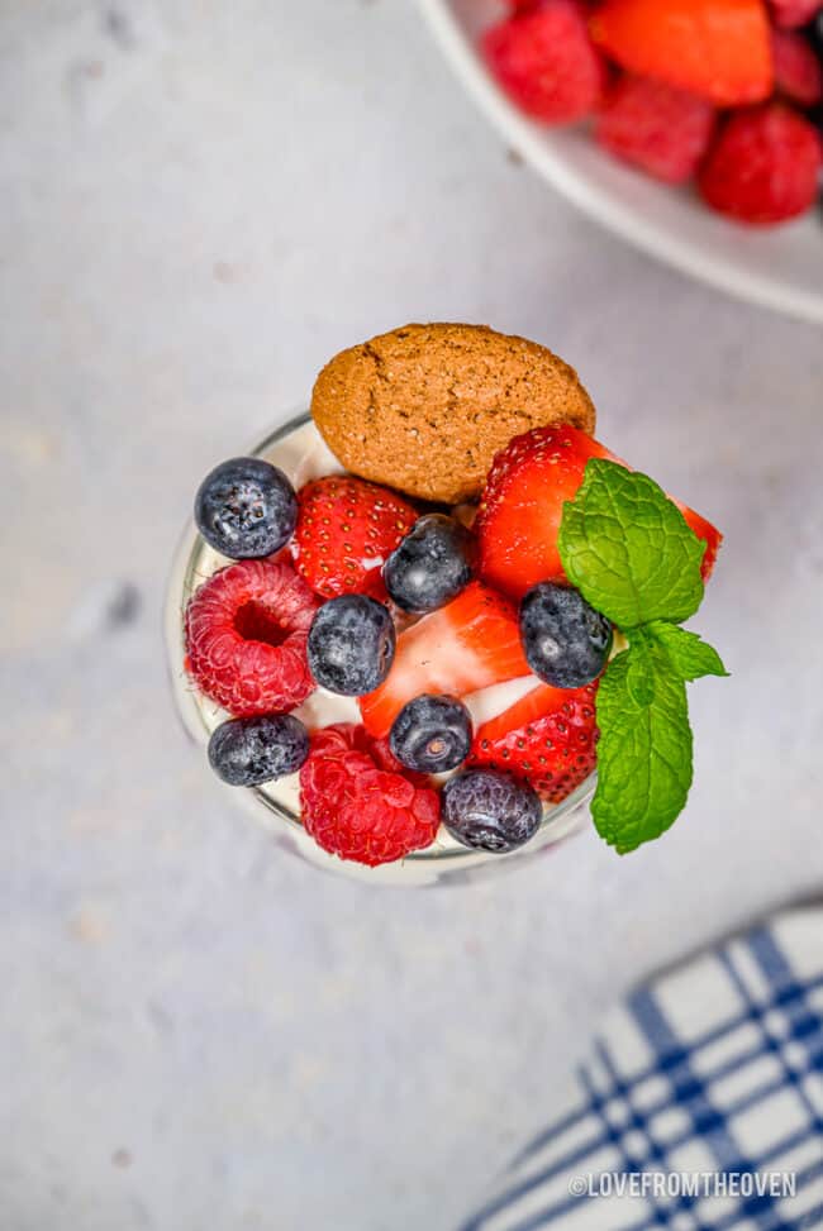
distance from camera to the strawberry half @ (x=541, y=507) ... 263 millimeters
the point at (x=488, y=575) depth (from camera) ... 275 millimeters
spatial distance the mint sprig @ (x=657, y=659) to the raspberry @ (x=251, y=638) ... 60 millimeters
